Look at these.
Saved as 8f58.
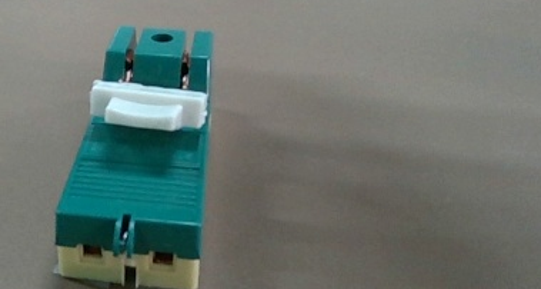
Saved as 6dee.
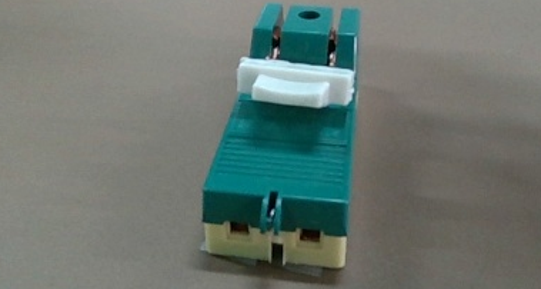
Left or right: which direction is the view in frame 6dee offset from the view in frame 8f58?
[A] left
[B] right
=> [A] left
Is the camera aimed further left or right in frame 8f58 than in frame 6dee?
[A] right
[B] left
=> [A] right
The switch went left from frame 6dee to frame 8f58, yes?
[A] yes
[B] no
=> [A] yes
